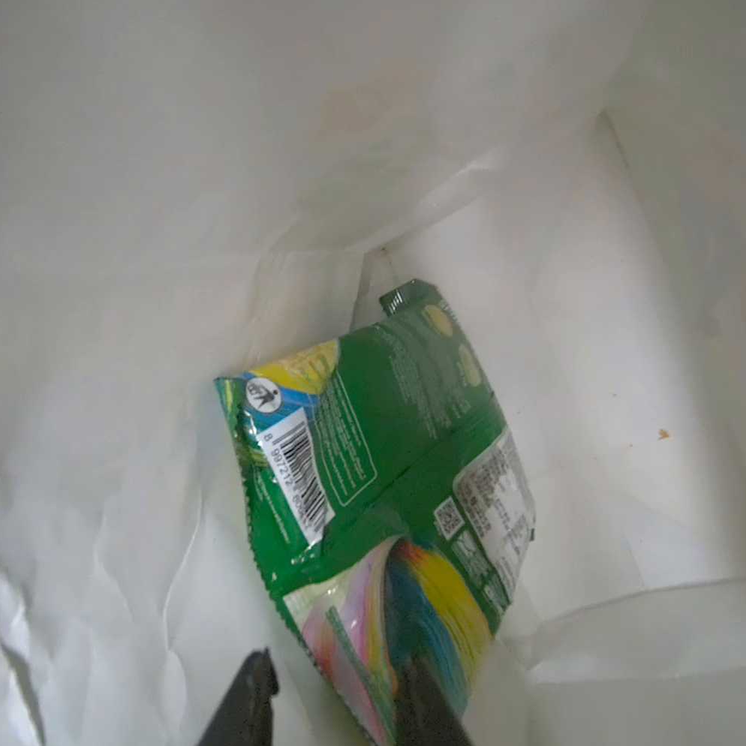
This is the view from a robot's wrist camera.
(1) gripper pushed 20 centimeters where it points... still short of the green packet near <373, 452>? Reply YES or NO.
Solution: NO
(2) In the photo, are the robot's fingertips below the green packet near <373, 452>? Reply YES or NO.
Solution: YES
